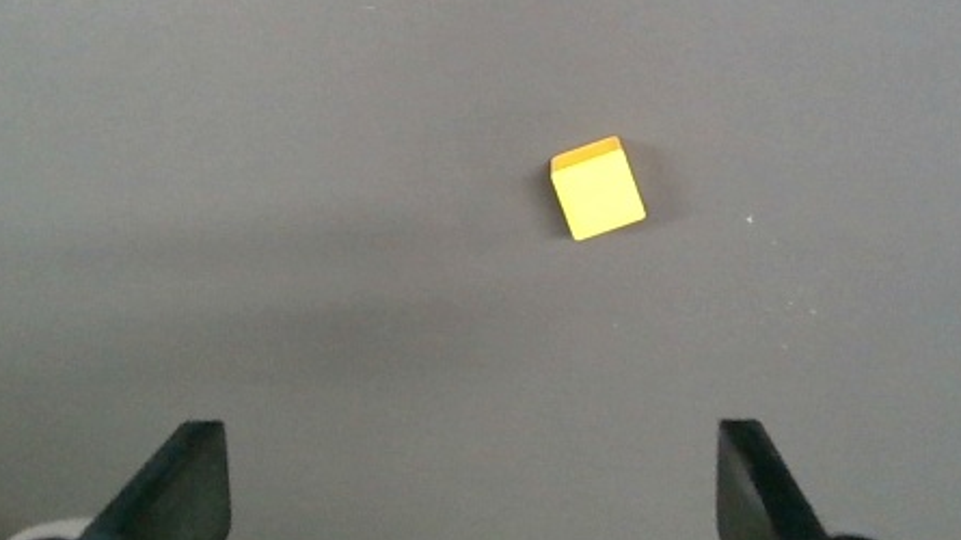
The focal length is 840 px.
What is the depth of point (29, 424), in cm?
66.7
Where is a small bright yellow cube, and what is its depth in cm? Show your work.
Pixel: (594, 182)
Edge pixels: (559, 201), (631, 176)
Apparent span = √((631 − 559)² + (201 − 176)²) = 76 px
True span ≈ 4.9 cm
Depth = focal length × true span ÷ apparent span = 840 × 4.9 ÷ 76 = 54.2 cm
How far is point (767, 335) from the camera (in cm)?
62.2
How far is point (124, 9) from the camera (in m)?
0.593
